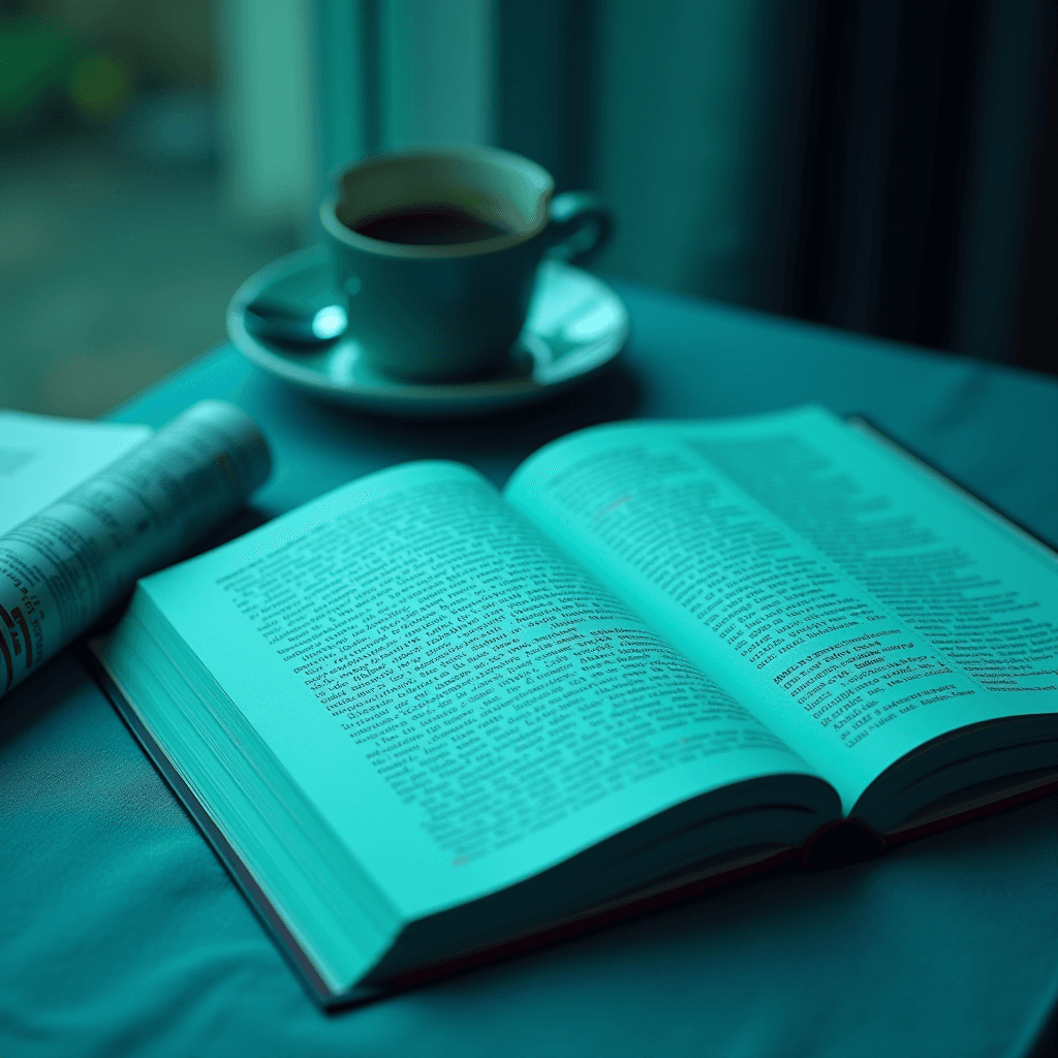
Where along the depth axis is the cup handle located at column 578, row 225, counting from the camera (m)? The camera is 0.683 m from the cup handle located at column 578, row 225.
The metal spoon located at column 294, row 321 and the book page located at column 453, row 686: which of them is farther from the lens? The metal spoon is the farther one.
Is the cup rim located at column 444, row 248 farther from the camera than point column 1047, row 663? yes
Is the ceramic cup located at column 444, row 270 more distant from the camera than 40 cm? yes
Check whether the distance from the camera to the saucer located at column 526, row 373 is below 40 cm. no
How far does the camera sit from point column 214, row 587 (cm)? Looks like 52.6 cm.
